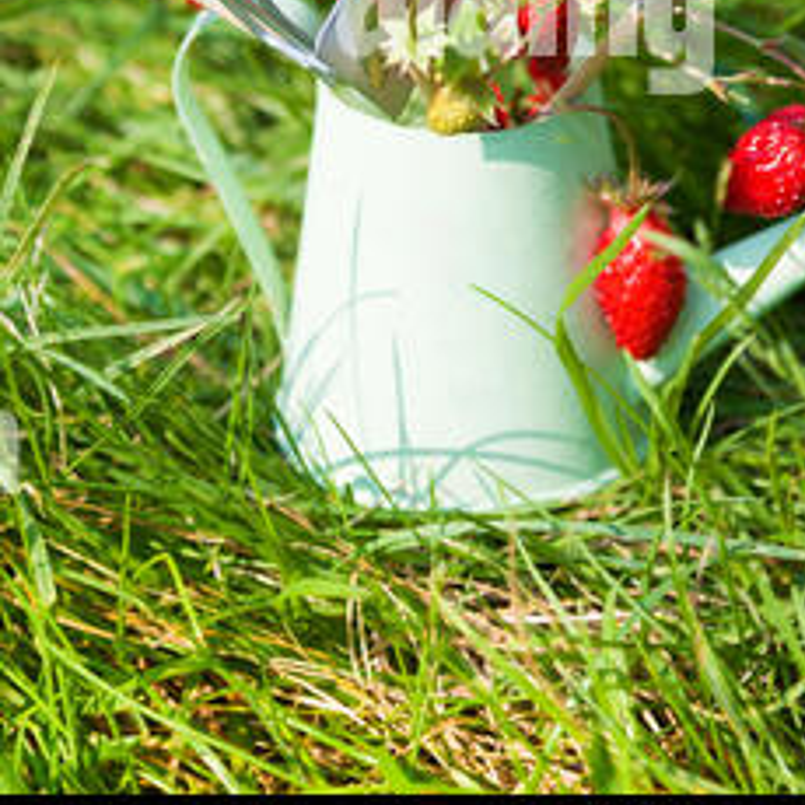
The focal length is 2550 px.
<question>Give me the longest visible dimension of the red strawberry seen at x=638, y=274. In centimetres, please. Answer in a sentence.</question>
<answer>Taking its longest dimension, the red strawberry seen at x=638, y=274 measures about 3 cm.</answer>
<question>teleop here, will the red strawberry seen at x=638, y=274 fit between the pads at 3 cm open?</question>
<answer>yes</answer>
<question>need distance the white watering can seen at x=491, y=302 to the bunch of strawberry plants seen at x=477, y=1
In centimetres, please. Answer in a sentence.</question>
<answer>The real-world distance between the white watering can seen at x=491, y=302 and the bunch of strawberry plants seen at x=477, y=1 is approximately 5 cm.</answer>
